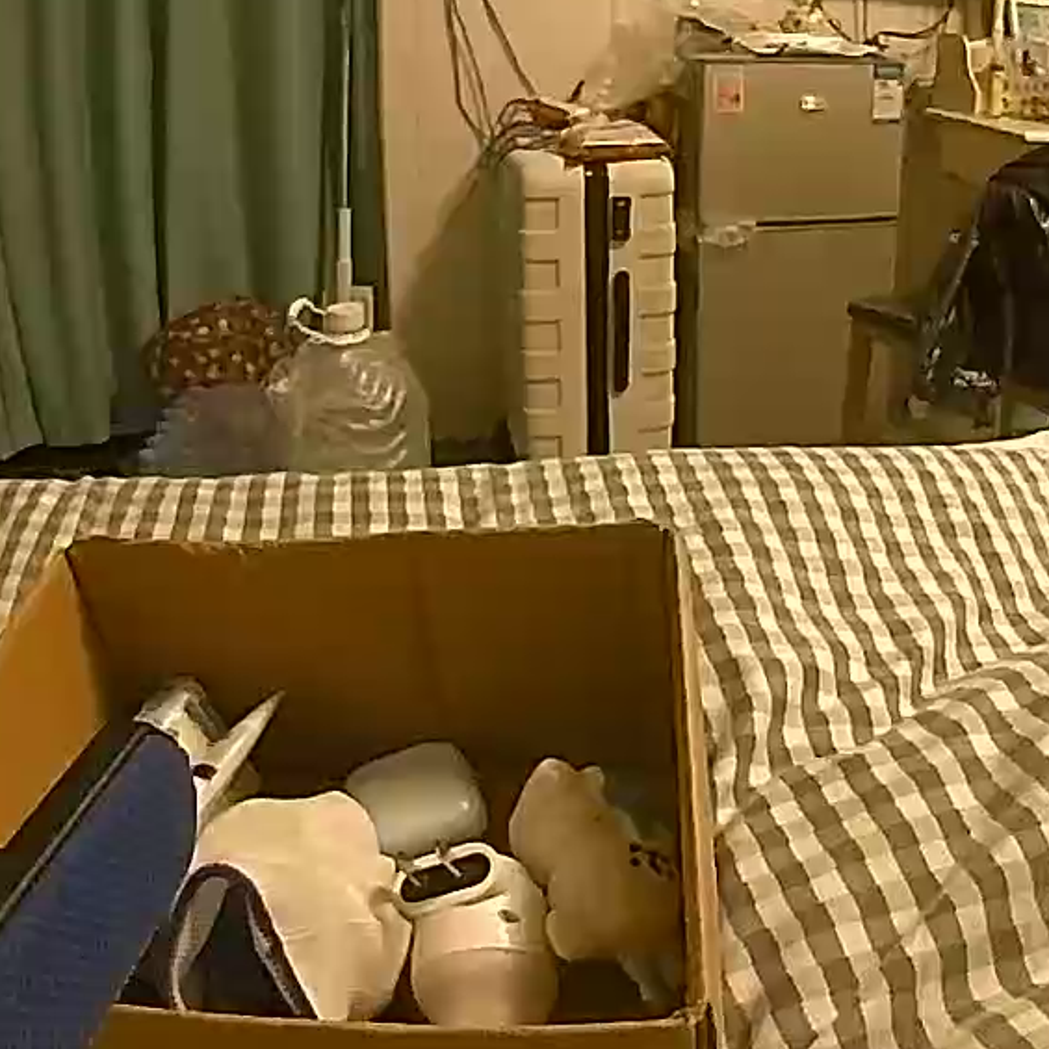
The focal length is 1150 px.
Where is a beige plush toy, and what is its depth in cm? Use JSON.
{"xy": [617, 906], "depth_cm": 31.5}
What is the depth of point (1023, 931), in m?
0.313
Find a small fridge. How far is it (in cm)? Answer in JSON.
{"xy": [791, 143], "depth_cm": 202.3}
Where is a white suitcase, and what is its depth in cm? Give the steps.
Position in the image: (585, 227)
Endpoints: (516, 304), (675, 301)
Size in the image = sqrt((675 - 516)**2 + (304 - 301)**2) = 159 px
Physical size ~ 27.9 cm
Depth = focal length * physical size / size in the image = 1150 * 27.9 / 159 = 201.8 cm
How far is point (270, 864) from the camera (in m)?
0.301
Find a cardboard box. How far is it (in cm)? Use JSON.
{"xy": [524, 647], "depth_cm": 38.4}
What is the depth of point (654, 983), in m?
0.311
